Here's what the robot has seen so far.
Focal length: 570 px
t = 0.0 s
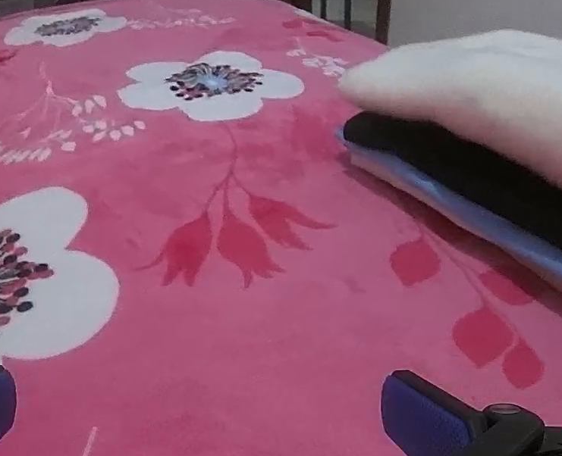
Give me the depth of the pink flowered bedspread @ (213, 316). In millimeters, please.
roughly 349 mm

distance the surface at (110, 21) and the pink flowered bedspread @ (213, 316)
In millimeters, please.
roughly 814 mm

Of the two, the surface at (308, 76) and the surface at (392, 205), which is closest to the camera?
the surface at (392, 205)

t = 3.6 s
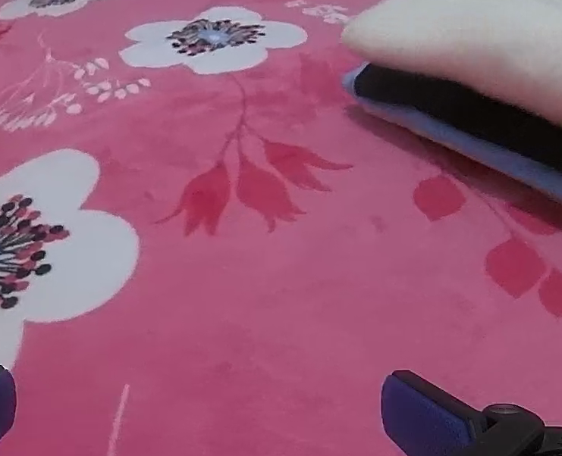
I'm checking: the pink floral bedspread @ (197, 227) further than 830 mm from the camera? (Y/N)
N

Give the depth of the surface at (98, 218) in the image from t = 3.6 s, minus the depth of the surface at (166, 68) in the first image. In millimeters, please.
-368 mm

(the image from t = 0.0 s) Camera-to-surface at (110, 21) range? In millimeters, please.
roughly 977 mm

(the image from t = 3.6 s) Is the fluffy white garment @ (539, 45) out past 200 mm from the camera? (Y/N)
Y

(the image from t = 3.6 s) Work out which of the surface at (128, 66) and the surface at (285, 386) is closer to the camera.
the surface at (285, 386)

